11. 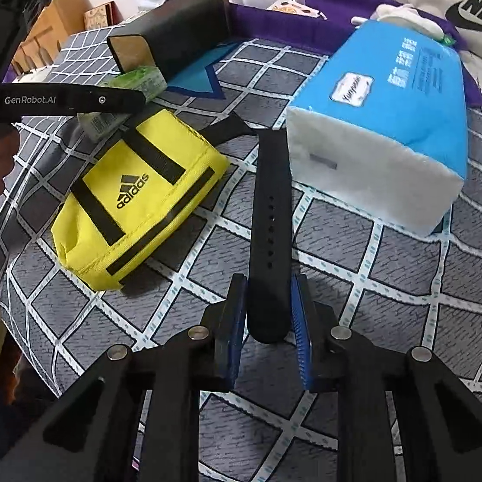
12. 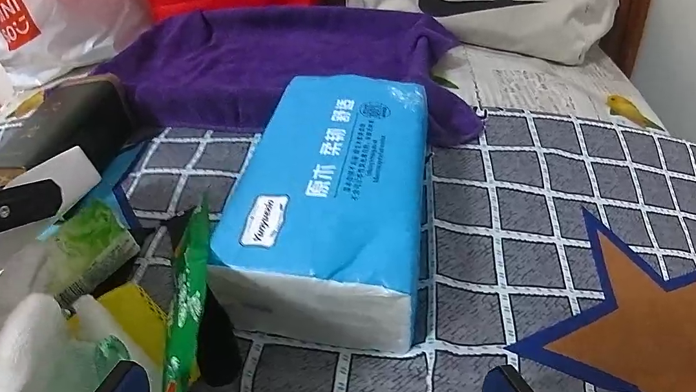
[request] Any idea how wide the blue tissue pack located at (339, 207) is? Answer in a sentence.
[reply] My estimate is 9.0 cm.
